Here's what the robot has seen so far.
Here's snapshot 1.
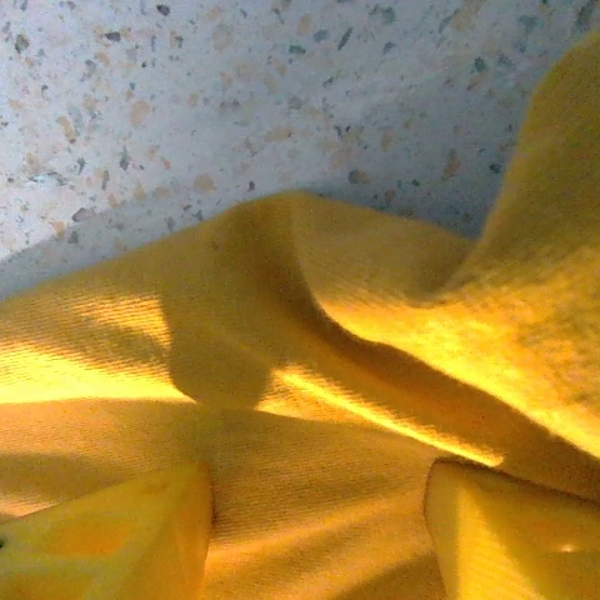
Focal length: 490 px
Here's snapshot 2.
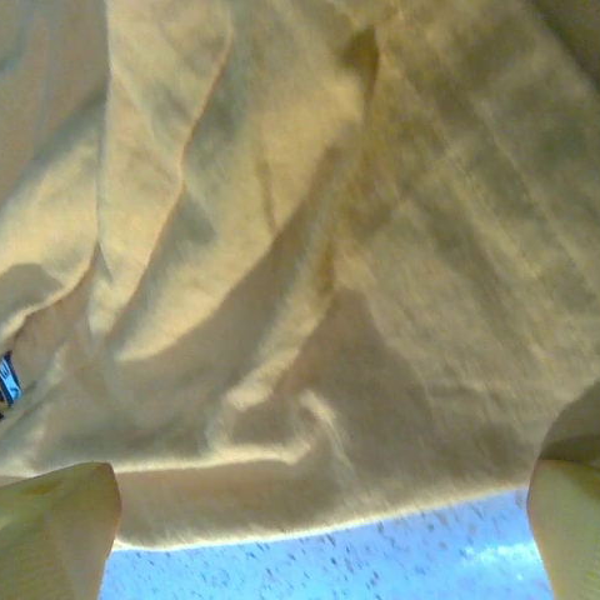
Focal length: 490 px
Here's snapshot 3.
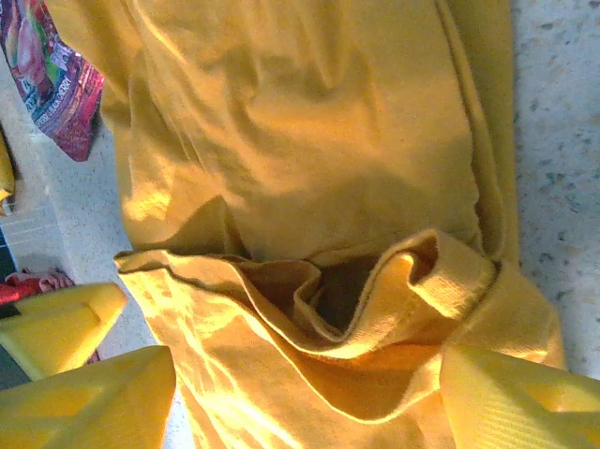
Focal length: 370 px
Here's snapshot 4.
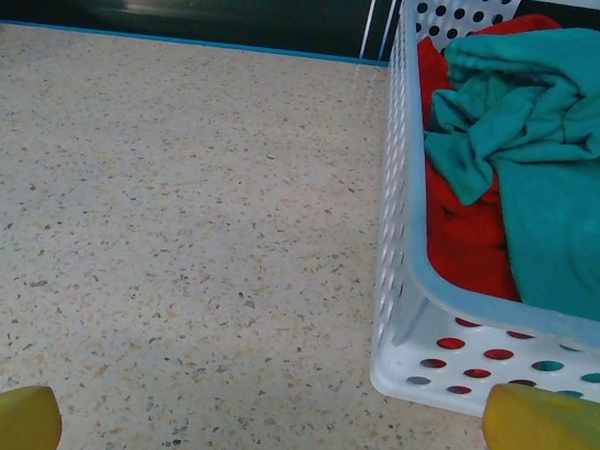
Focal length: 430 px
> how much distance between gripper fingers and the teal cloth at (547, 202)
It measures 18.9 centimeters.
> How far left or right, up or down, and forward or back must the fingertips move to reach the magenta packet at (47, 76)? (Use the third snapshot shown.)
Move 17.7 centimeters left, 5.6 centimeters up and 20.1 centimeters forward.
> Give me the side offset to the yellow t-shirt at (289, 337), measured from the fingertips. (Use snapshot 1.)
0.6 centimeters left.
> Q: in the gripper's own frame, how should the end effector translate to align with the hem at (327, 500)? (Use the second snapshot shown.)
The offset is 0.2 centimeters right and 3.6 centimeters down.
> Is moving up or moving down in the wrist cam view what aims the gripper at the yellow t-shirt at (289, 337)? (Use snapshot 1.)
The gripper should go up.
